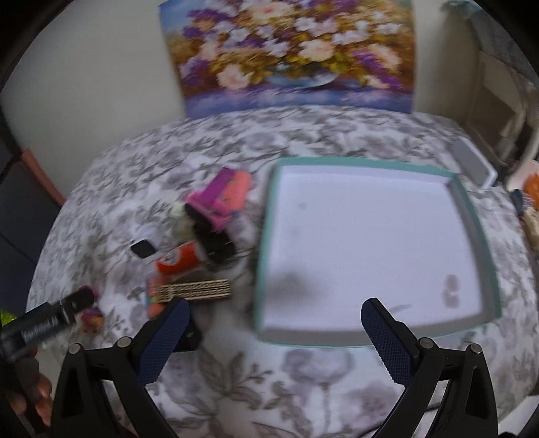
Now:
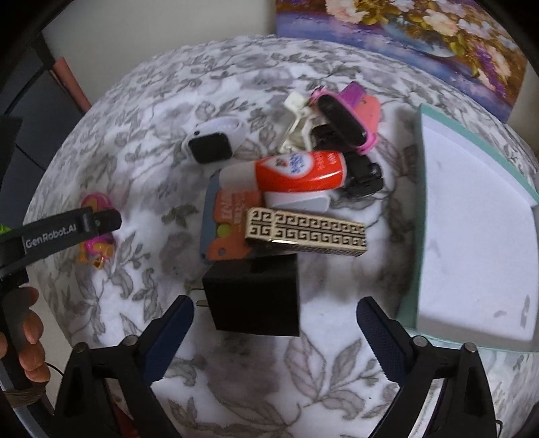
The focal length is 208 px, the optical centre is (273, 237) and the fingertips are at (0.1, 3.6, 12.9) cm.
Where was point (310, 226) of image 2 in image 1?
[190, 288]
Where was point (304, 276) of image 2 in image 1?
[201, 316]
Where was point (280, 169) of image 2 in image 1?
[167, 262]
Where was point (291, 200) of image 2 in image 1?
[179, 276]
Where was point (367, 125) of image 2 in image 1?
[226, 207]
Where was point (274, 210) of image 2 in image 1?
[171, 284]
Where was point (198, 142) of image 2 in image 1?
[134, 247]
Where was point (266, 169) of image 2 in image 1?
[160, 264]
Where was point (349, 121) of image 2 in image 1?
[201, 217]
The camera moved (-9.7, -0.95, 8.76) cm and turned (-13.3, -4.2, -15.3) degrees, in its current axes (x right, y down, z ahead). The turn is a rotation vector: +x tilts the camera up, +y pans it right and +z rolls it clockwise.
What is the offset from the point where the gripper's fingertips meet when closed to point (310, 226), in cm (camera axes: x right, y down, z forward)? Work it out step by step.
Same point in image 1: (190, 288)
Lens distortion: too large to triangulate
Depth by eye ≈ 12.1 cm
Right of the camera = (x - centre x) · depth / focal length = (310 - 273) · 12.1 / 208 = 2.2 cm
Down from the camera = (y - centre y) · depth / focal length = (226 - 237) · 12.1 / 208 = -0.6 cm
From the fingertips = (right, down, depth) - fingertips = (2.2, -0.6, 12.1) - (0.1, 3.6, 12.9) = (2.1, -4.2, -0.8) cm
Between the fingers? no
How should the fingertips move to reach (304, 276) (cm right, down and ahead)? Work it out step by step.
Same point in image 1: (201, 316)
Lens distortion: too large to triangulate
Depth by eye ≈ 13.5 cm
Right of the camera = (x - centre x) · depth / focal length = (304 - 273) · 13.5 / 208 = 2.0 cm
Down from the camera = (y - centre y) · depth / focal length = (276 - 237) · 13.5 / 208 = 2.5 cm
From the fingertips = (right, down, depth) - fingertips = (2.0, 2.5, 13.5) - (0.1, 3.6, 12.9) = (1.9, -1.1, 0.6) cm
Between the fingers? maybe
